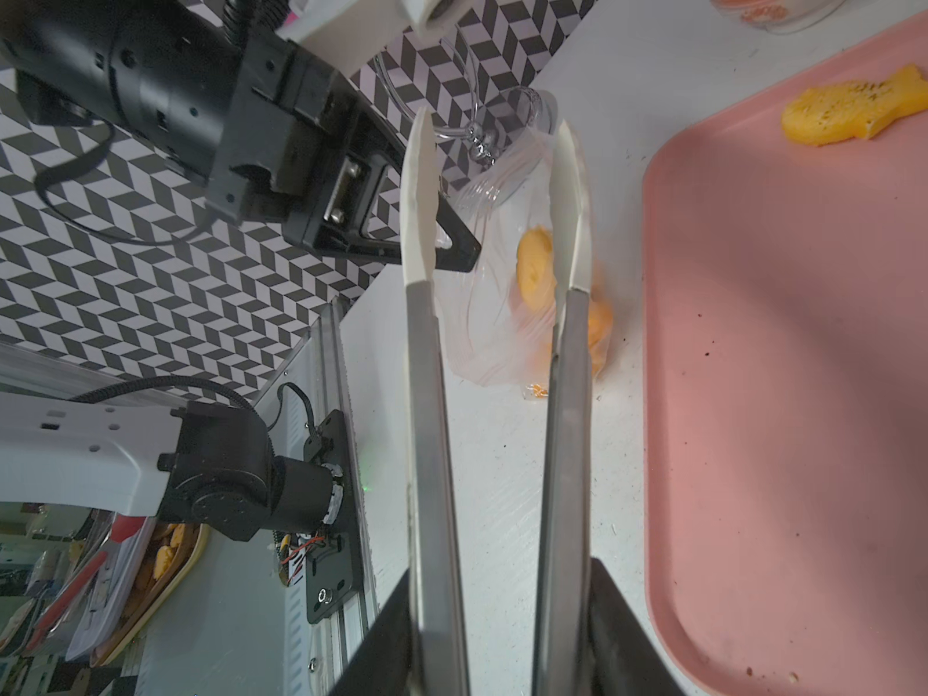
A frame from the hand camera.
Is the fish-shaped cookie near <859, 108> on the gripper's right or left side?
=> right
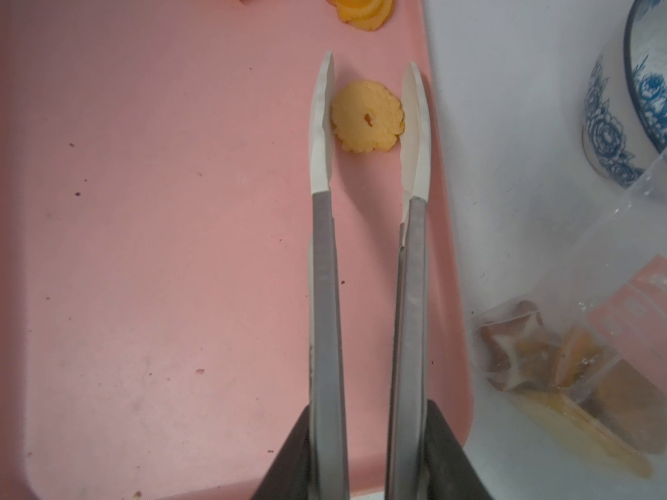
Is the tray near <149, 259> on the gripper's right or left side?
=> left
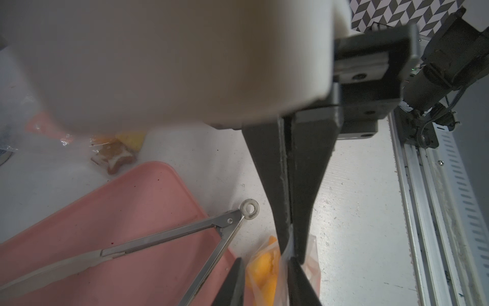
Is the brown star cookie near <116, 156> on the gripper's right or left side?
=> left
